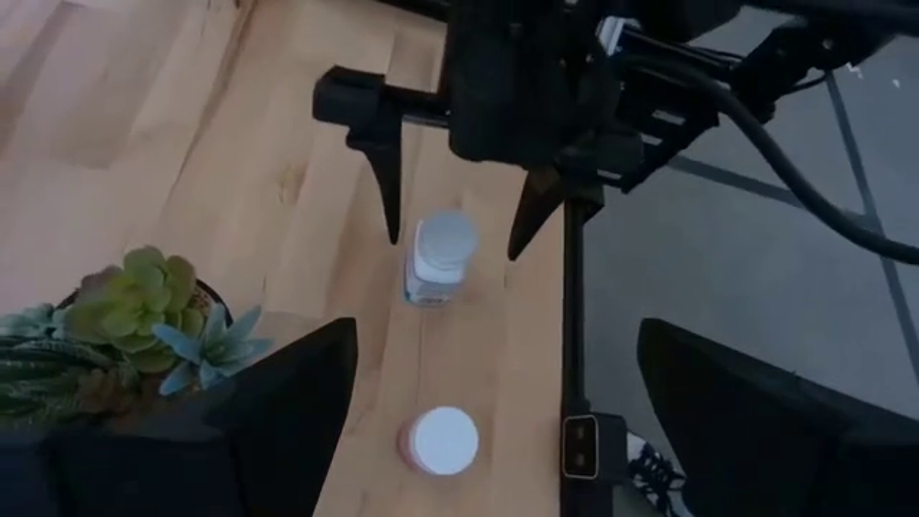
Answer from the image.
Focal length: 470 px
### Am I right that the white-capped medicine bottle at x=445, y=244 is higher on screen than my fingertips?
Yes.

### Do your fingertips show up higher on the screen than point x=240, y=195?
No.

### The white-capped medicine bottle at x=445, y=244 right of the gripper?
No.

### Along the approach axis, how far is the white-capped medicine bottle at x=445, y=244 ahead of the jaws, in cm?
~20.5 centimeters.

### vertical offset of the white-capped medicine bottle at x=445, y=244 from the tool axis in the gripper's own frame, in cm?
Down by 4.1 centimeters.

